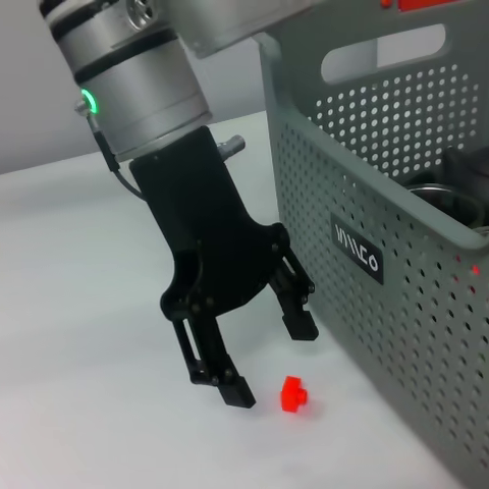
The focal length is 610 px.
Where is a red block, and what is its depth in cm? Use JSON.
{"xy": [294, 395], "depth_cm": 38.2}
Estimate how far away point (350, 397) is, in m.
0.391
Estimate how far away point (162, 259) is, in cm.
54.9
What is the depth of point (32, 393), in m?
0.432
